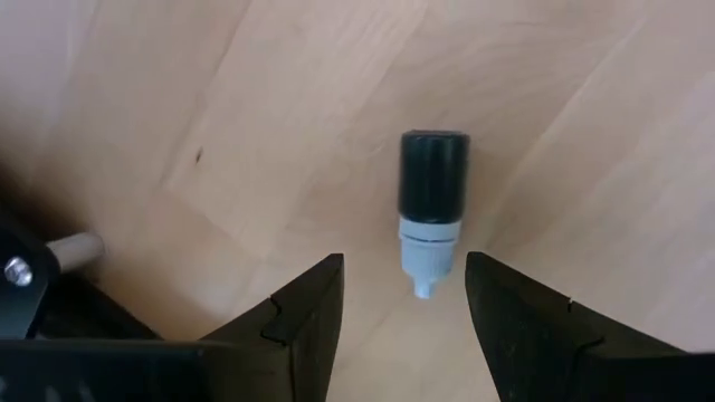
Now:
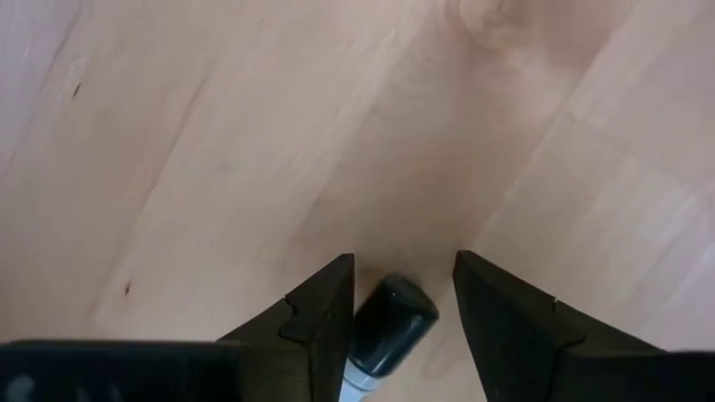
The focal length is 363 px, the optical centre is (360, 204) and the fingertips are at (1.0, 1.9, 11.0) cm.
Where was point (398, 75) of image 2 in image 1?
out of view
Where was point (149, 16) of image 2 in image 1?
out of view
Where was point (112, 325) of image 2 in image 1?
[183, 192]
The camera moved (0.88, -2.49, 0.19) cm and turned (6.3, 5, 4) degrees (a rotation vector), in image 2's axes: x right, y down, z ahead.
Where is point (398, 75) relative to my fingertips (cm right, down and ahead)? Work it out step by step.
In image 1: out of view, so can't triangulate
Estimated depth ≈ 9.6 cm
Right of the camera = (x − centre x) × depth ÷ focal length = (398 − 360) × 9.6 ÷ 363 = 1.0 cm
Down from the camera = (y − centre y) × depth ÷ focal length = (75 − 204) × 9.6 ÷ 363 = -3.4 cm
From the fingertips = (right, down, depth) − fingertips = (1.0, -3.4, 9.6) − (1.0, 1.9, 11.0) = (0.0, -5.3, -1.4) cm
Would the fingertips close on that exact spot? no
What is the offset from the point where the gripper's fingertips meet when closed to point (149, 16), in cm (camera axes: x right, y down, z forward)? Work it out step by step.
In image 1: out of view, so can't triangulate
Estimated depth ≈ 10.0 cm
Right of the camera ≈ -5.9 cm
Down from the camera ≈ -5.3 cm
From the fingertips = (right, down, depth) − fingertips = (-5.9, -5.3, 10.0) − (1.0, 1.9, 11.0) = (-6.9, -7.2, -1.0) cm
Would the fingertips close on that exact spot? no
